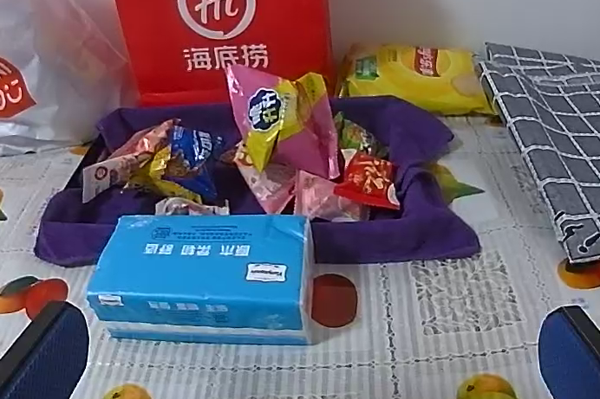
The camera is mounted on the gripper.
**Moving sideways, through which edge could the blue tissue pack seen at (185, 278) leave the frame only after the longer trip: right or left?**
right

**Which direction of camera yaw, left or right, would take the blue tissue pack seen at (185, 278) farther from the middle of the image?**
right

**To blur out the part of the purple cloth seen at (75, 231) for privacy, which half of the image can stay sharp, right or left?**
right

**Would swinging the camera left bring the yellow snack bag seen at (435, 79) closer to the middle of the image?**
no

